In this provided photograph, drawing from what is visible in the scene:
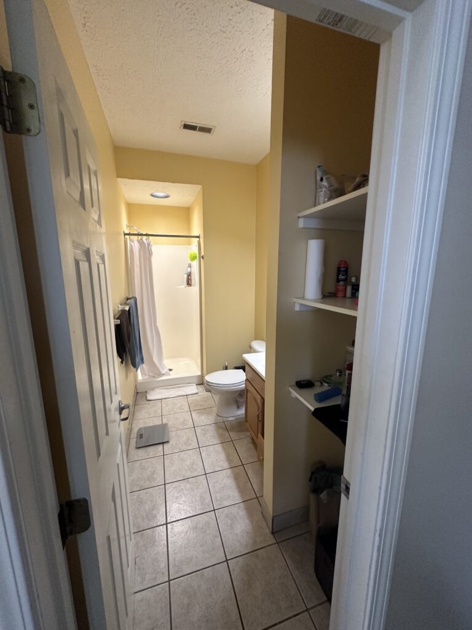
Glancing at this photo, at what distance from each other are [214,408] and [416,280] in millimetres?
2569

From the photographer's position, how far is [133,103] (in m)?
1.81

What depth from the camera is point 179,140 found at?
91.4 inches

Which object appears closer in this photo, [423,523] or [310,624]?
[423,523]

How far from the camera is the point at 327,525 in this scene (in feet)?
4.34

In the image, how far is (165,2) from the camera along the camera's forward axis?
1.14 metres

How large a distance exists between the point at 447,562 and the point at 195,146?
10.1ft

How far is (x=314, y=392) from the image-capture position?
1255mm

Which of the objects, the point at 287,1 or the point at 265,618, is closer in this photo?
the point at 287,1

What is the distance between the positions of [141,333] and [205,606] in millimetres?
2592

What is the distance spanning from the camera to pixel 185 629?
1.07m

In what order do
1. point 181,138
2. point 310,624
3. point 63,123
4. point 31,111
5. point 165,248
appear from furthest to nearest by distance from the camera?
point 165,248, point 181,138, point 310,624, point 63,123, point 31,111

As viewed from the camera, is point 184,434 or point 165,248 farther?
point 165,248

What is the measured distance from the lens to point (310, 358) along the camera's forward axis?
1349 millimetres

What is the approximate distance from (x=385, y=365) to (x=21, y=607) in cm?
79

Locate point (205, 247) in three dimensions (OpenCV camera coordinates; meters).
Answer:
(-0.34, -0.76, 2.79)

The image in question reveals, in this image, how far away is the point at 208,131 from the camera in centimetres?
219

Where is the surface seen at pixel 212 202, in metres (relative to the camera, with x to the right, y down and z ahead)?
(-0.26, -1.25, 2.74)

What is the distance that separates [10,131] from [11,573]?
2.35 ft

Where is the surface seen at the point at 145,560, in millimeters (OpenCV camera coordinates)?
(-482, 1310, 1324)

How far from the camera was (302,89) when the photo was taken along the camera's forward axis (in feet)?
3.65

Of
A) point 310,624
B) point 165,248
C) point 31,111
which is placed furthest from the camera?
point 165,248

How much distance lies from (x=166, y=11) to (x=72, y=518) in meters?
2.01
